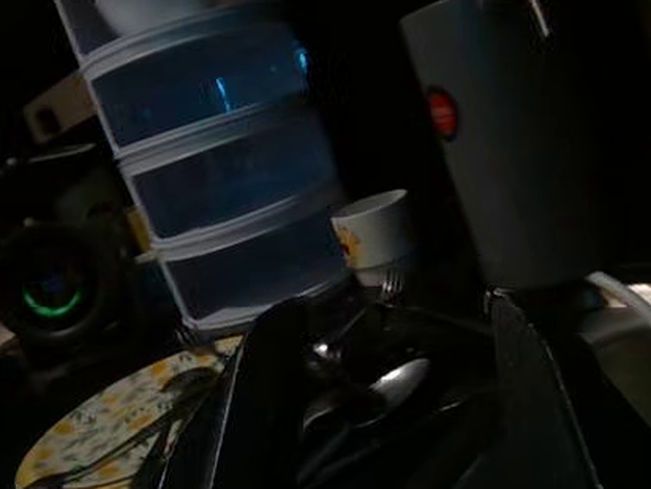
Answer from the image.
Question: Work out how far the spot at (519, 379) is from the spot at (75, 364). (in inches) Use a full sentence.
Answer: From the spot at (519, 379) to the spot at (75, 364) it is 28.2 inches.

Question: Does the spot at (346, 458) lie farther from the camera than the spot at (269, 409)?
Answer: Yep

Question: Camera-to-spot at (463, 451) range in inches? Use a full sentence.
Answer: From where the picture was taken, the spot at (463, 451) is about 14.4 inches away.

Question: ok so the spot at (84, 10) and the spot at (519, 379), which one is further away from the camera in this shot
Use a full sentence.
Answer: In terms of distance to the camera, between the spot at (84, 10) and the spot at (519, 379) the larger belongs to the spot at (84, 10).

Question: does the spot at (75, 364) sit closer to the lens than the spot at (508, 130) does
Answer: Nope

Question: Can you estimate how far the spot at (84, 10) is from the spot at (463, 451) in inches? Use a full sentence.
Answer: The straight-line distance between the spot at (463, 451) and the spot at (84, 10) is 21.3 inches.

Question: How far does the spot at (508, 130) sit from the spot at (269, 409) in inches? Use a full sentence.
Answer: distance from the spot at (269, 409) to the spot at (508, 130) is roughly 16.4 inches

